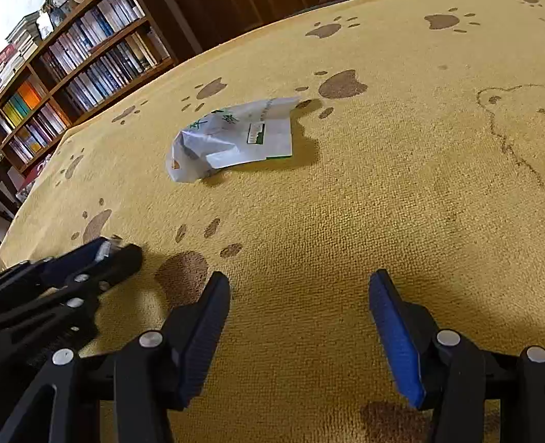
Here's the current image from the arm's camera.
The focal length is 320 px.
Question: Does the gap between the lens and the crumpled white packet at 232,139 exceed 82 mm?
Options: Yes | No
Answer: Yes

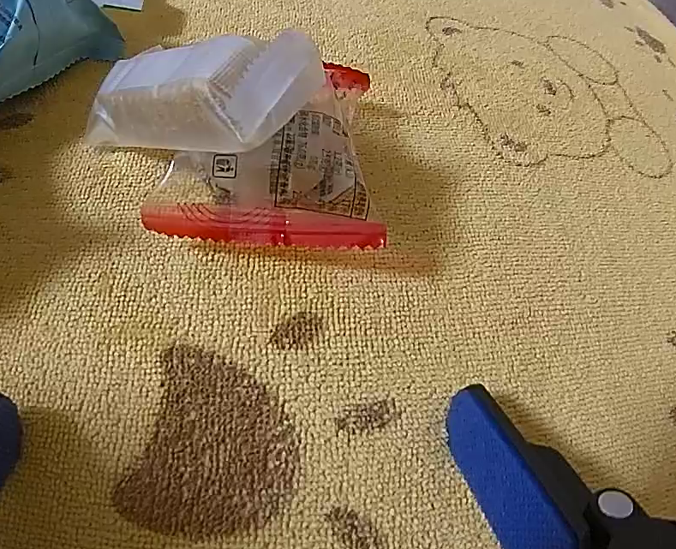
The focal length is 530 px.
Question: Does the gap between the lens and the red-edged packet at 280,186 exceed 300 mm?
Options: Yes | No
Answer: No

